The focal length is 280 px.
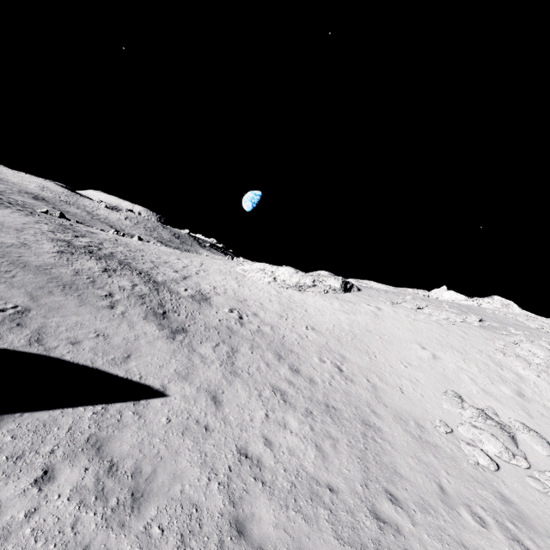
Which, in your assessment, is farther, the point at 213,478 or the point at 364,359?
the point at 364,359

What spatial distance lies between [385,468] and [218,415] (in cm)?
605

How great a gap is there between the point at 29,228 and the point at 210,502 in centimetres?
2864

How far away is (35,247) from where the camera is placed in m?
18.8

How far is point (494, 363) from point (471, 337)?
4044 millimetres

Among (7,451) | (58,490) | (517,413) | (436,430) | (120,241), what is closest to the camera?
(58,490)

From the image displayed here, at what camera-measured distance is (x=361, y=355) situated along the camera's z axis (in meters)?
18.2

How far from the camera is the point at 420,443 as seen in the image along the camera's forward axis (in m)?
11.3

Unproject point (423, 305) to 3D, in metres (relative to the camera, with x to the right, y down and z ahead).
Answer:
(15.85, 3.26, 29.41)

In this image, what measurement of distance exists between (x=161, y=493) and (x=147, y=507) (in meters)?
0.42

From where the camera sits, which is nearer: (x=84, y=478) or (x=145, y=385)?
(x=84, y=478)

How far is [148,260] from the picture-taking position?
29.2m

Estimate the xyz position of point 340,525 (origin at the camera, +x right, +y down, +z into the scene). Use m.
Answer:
(1.69, 6.45, 7.09)

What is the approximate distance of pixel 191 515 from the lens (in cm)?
618

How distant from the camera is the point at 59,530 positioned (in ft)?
16.8

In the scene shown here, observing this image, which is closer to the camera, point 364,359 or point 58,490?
point 58,490

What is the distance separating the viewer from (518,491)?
10.1 metres

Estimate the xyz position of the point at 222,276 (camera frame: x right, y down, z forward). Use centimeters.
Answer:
(-617, 15, 3209)

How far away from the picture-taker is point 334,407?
1221 centimetres

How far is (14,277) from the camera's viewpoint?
13.6 metres

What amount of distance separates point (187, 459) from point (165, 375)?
3.91 metres

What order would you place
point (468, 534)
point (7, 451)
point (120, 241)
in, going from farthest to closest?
1. point (120, 241)
2. point (468, 534)
3. point (7, 451)

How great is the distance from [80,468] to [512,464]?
15.5 m
